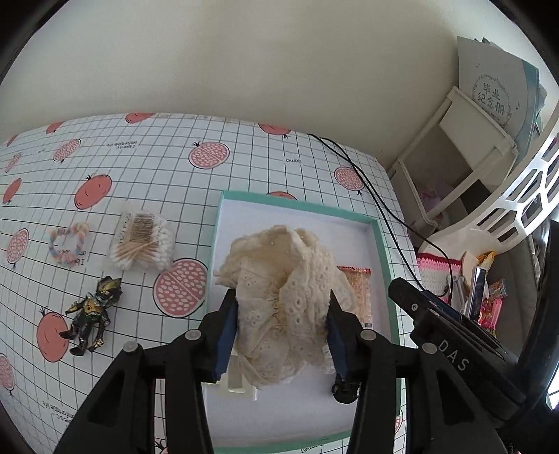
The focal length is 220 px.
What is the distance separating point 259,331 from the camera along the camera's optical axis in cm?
9.9

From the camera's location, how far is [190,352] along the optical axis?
65mm

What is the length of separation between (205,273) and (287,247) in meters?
0.162

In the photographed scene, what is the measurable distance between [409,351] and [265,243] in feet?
0.281

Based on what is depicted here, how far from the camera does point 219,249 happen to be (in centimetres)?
26.0

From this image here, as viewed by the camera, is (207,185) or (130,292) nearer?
(130,292)

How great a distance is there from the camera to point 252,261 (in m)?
0.114

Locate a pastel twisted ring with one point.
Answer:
[68,242]

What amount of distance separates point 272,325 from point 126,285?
0.200m

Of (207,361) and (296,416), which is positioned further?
(296,416)

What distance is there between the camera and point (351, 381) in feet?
0.198

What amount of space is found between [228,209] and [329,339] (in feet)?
0.782

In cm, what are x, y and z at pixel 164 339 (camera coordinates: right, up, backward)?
(-12.4, -11.0, -19.0)

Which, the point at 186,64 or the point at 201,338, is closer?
the point at 201,338

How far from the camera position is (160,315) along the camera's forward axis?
0.200 metres

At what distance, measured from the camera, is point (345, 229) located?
1.096ft

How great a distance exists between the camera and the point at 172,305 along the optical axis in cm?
20.9

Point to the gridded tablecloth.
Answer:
(157, 167)

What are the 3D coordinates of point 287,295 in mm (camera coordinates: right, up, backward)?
(4, -26, -96)

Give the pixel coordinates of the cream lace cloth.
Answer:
(283, 290)
